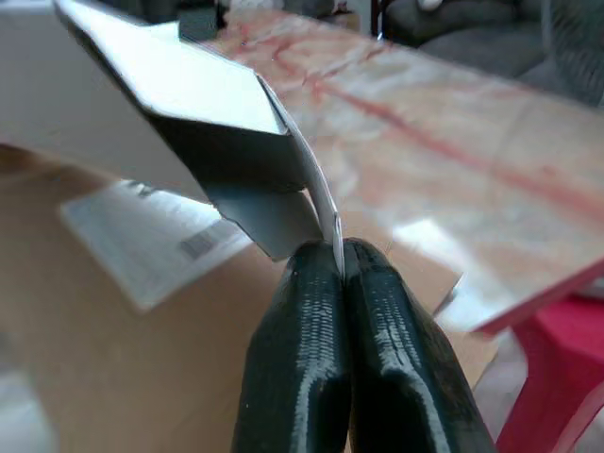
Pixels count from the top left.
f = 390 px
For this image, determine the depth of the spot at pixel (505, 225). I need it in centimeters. 20.3 cm
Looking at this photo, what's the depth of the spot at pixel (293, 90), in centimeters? 39.8 cm
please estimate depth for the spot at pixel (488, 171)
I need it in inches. 9.7 in
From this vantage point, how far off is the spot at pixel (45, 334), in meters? 0.148 m
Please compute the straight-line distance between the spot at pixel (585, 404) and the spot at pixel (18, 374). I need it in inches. 22.9 in
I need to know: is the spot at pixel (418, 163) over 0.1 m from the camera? yes
